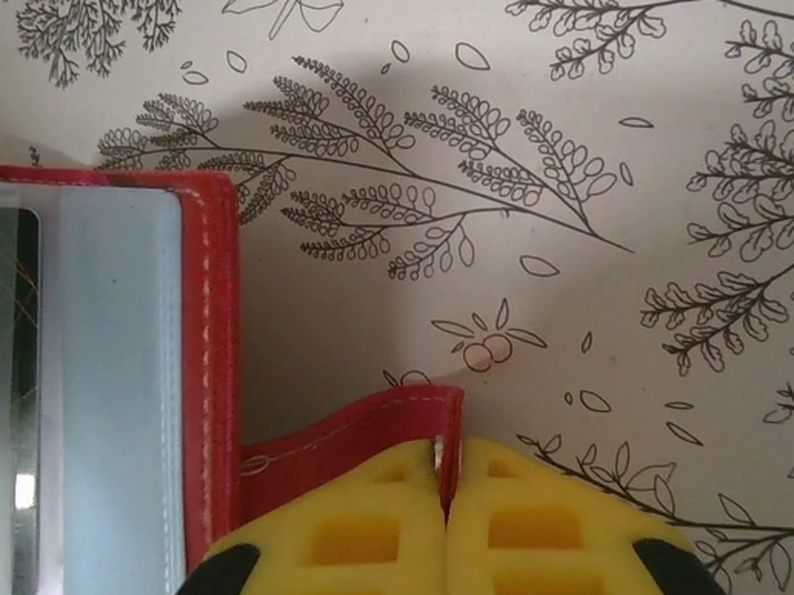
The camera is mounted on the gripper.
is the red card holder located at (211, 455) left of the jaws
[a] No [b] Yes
b
